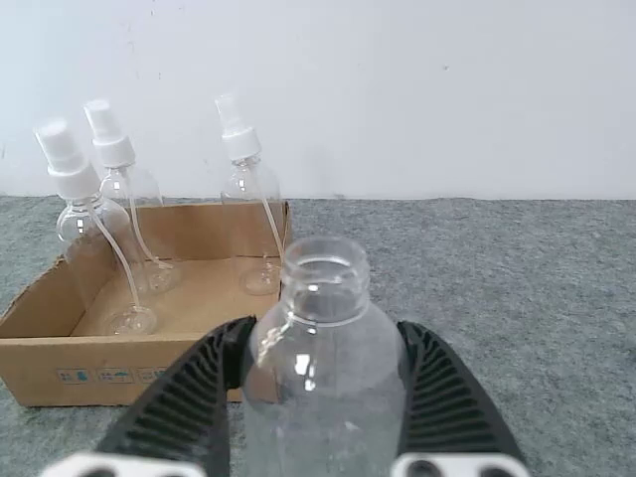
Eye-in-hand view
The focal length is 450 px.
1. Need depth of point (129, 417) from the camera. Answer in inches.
Maybe 3.3 inches.
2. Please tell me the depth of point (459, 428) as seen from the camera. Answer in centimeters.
It's about 8.5 centimeters away.
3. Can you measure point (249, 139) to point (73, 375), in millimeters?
approx 173 millimeters
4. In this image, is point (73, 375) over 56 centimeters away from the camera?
No
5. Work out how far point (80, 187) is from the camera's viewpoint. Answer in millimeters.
Its depth is about 251 millimeters.
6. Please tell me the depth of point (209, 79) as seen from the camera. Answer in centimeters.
Close to 43.7 centimeters.
